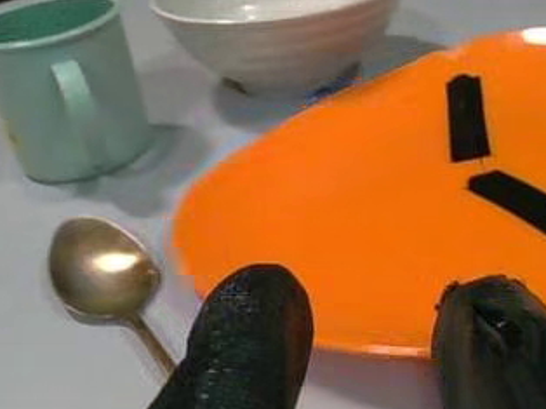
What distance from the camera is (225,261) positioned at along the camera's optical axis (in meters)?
0.287

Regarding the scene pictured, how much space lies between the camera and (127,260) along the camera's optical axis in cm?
30.0

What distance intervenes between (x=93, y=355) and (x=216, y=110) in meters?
0.212

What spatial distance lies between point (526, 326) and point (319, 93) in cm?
37.9

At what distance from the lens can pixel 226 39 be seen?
388 millimetres

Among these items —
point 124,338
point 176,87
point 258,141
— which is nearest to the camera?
point 124,338

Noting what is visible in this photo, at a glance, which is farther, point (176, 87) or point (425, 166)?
point (176, 87)

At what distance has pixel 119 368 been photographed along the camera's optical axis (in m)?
0.263

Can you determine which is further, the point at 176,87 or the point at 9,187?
the point at 176,87

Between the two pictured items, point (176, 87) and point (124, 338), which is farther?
point (176, 87)

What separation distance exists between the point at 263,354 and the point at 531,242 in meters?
0.217

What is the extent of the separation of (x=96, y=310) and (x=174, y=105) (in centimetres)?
20.1

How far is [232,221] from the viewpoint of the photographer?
1.021 ft

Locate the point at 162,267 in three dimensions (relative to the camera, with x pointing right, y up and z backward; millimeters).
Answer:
(-48, -28, -311)

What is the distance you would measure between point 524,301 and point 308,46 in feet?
1.078

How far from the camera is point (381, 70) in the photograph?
46.0 cm

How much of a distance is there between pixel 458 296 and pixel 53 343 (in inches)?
8.76

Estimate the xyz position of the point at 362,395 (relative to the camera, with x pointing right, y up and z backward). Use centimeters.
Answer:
(3.0, -6.5, -23.4)

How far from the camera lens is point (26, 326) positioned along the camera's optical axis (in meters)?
0.291

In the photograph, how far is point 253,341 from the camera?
7.5 centimetres

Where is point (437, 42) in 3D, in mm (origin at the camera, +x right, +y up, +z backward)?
(112, 109, -486)

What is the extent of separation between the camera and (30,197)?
15.12 inches

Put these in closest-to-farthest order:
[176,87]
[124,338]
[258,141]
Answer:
[124,338] → [258,141] → [176,87]
